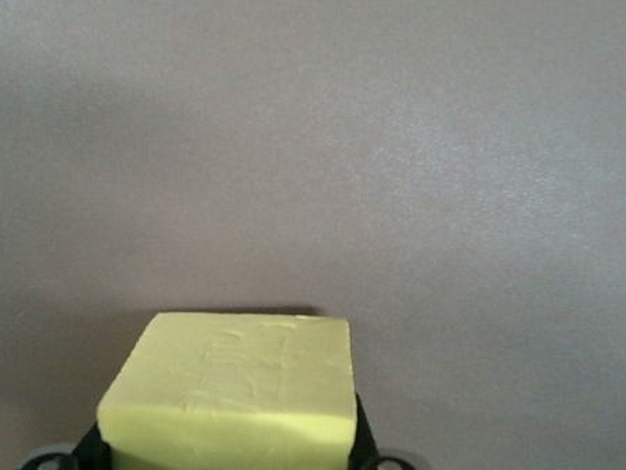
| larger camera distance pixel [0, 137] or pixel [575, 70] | Pixel [575, 70] |
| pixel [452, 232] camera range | 18.8 cm |
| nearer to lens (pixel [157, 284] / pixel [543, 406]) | Pixel [157, 284] |
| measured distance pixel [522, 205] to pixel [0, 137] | 17.2 cm |
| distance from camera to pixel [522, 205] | 19.0 cm |
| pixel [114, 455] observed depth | 12.4 cm |
